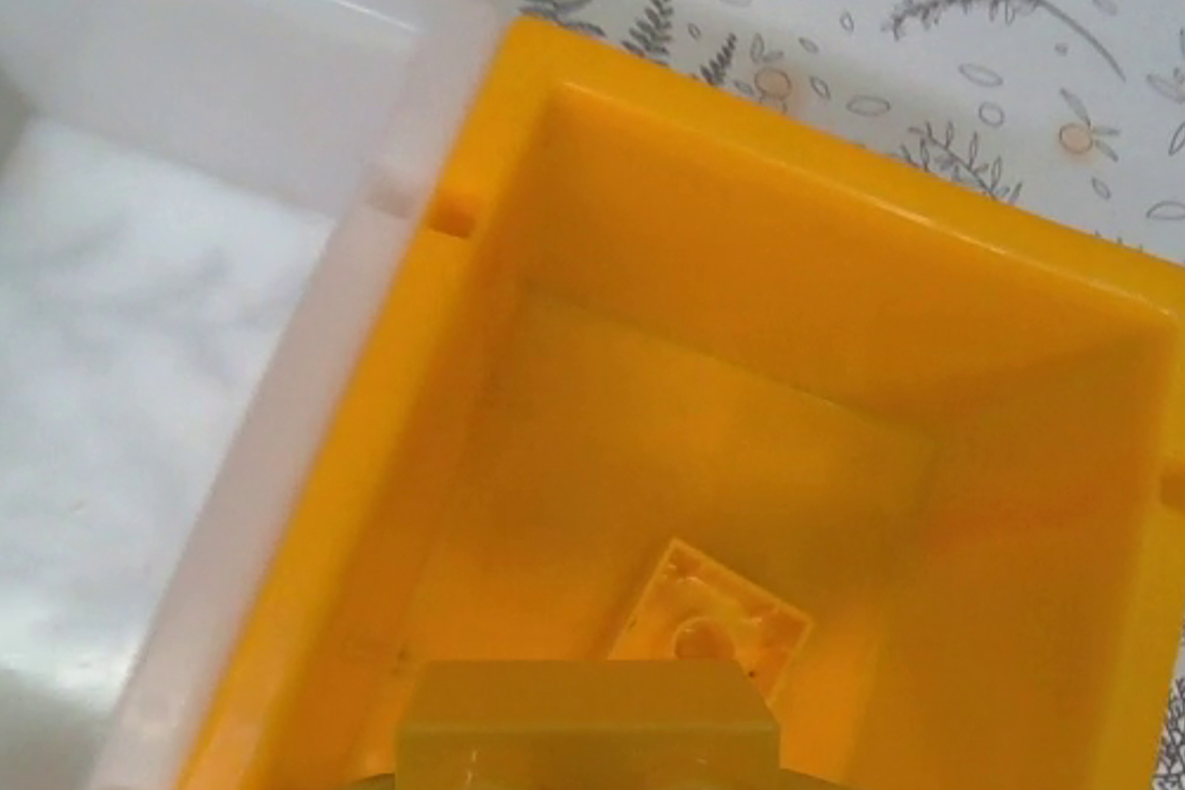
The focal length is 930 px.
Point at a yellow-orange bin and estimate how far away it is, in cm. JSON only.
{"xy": [682, 318], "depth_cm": 19.3}
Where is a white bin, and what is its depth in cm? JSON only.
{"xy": [128, 140], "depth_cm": 20.2}
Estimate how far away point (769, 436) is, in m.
0.207
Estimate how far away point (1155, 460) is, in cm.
13.4
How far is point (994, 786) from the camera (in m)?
0.140
